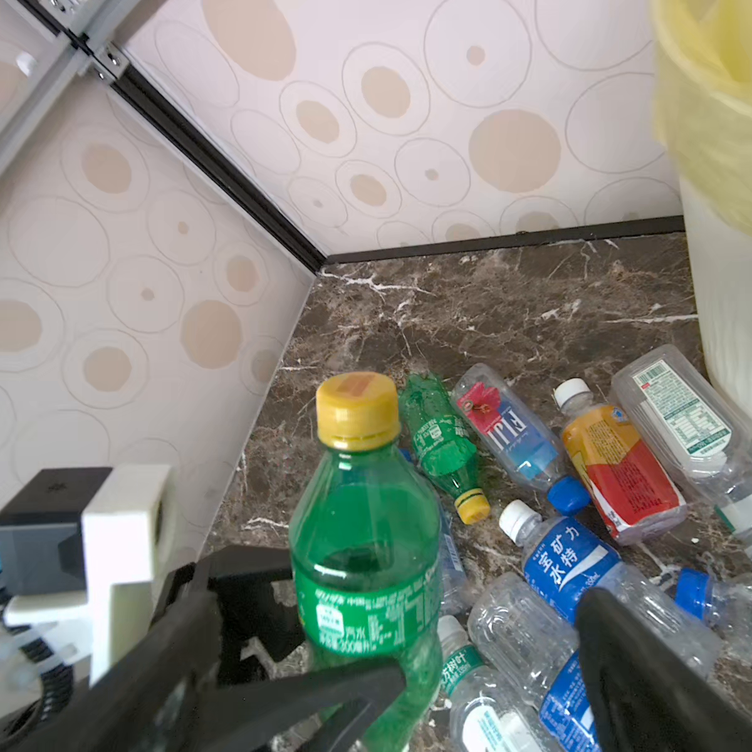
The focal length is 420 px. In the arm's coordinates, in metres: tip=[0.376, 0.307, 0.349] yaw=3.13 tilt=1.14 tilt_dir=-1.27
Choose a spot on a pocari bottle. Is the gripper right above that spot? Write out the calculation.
Pocari bottle: at (571, 562)
Going straight down, the gripper lands at: (624, 646)
Offset right in the picture ≈ -0.014 m
Offset up in the picture ≈ 0.049 m
Picture right, in the arm's axes = (cos(yaw), sin(yaw)) = (cos(3.13), sin(3.13)) = (-1.000, 0.012)
Picture up, in the arm's axes = (-sin(yaw), cos(yaw)) = (-0.012, -1.000)
Move = offset right × picture right + offset up × picture up = -0.014 × (-1.000, 0.012) + 0.049 × (-0.012, -1.000) = (0.013, -0.049) m
New position = tip + move = (0.376, 0.307) + (0.013, -0.049) = (0.389, 0.258) m
Length of the move = √(0.013² + (-0.049)²) = 0.051 m
Lined up (within 0.02 m)? 0.051 ≥ 0.02, so no
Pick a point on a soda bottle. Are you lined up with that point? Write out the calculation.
Soda bottle: at (367, 515)
Going straight down, the gripper lands at: (624, 646)
Offset right in the picture ≈ -0.033 m
Offset up in the picture ≈ 0.033 m
Picture right, in the arm's axes = (cos(yaw), sin(yaw)) = (cos(3.13), sin(3.13)) = (-1.000, 0.012)
Picture up, in the arm's axes = (-sin(yaw), cos(yaw)) = (-0.012, -1.000)
Move = offset right × picture right + offset up × picture up = -0.033 × (-1.000, 0.012) + 0.033 × (-0.012, -1.000) = (0.033, -0.033) m
New position = tip + move = (0.376, 0.307) + (0.033, -0.033) = (0.409, 0.274) m
Length of the move = √(0.033² + (-0.033)²) = 0.047 m
Lined up (within 0.02 m)? 0.047 ≥ 0.02, so no
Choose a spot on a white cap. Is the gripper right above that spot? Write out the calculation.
White cap: at (571, 387)
Going straight down, the gripper lands at: (624, 646)
Offset right in the picture ≈ 0.015 m (measured in the arm's xy plane; from this camera angle, the point appears left of the landing spot)
Offset up in the picture ≈ 0.189 m
Picture right, in the arm's axes = (cos(yaw), sin(yaw)) = (cos(3.13), sin(3.13)) = (-1.000, 0.012)
Picture up, in the arm's axes = (-sin(yaw), cos(yaw)) = (-0.012, -1.000)
Move = offset right × picture right + offset up × picture up = 0.015 × (-1.000, 0.012) + 0.189 × (-0.012, -1.000) = (-0.017, -0.189) m
New position = tip + move = (0.376, 0.307) + (-0.017, -0.189) = (0.359, 0.118) m
Length of the move = √((-0.017)² + (-0.189)²) = 0.190 m
Lined up (within 0.02 m)? 0.190 ≥ 0.02, so no
